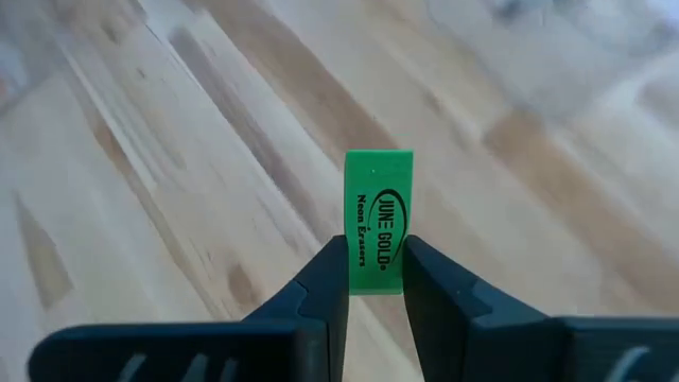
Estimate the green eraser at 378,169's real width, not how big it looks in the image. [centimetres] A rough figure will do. 2 centimetres
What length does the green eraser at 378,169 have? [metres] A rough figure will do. 0.04 metres
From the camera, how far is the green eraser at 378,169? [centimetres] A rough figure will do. 10 centimetres
